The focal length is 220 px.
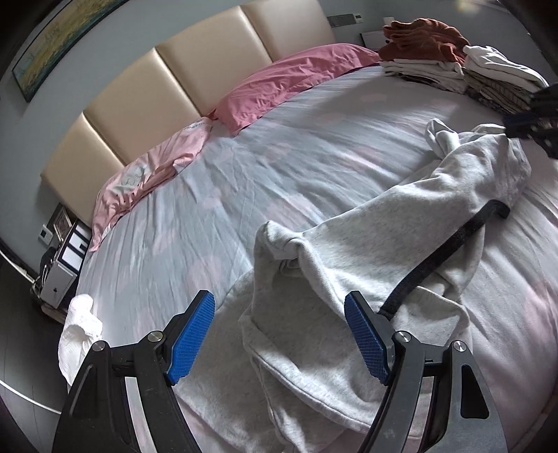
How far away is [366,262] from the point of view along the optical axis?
17.1 cm

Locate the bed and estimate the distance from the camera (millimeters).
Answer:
(279,156), 402 millimeters

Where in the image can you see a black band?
(439, 258)

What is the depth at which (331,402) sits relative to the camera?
11.4 centimetres

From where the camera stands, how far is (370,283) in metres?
0.160

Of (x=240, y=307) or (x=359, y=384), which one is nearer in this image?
(x=359, y=384)

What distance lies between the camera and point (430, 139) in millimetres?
219

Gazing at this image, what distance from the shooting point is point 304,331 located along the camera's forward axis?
17.4cm

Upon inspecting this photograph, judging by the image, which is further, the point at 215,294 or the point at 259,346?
the point at 215,294

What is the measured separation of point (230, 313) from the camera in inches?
9.28

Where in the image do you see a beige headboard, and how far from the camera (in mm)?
[195,73], 743 mm

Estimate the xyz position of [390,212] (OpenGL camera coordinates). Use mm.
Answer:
(96, 20, -167)

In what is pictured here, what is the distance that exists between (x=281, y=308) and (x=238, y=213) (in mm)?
200

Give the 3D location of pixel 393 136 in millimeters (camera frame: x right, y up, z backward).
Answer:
(197, 171, -301)

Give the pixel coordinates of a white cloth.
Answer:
(78, 334)

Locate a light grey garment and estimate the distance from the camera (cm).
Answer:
[401,237], 16.1 cm

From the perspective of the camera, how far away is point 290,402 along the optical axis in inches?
5.21

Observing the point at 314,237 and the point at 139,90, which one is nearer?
the point at 314,237

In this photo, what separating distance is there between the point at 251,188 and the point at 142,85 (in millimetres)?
907

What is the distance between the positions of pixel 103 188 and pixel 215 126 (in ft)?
2.050

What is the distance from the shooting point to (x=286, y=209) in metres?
0.302

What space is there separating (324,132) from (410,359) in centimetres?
42.4
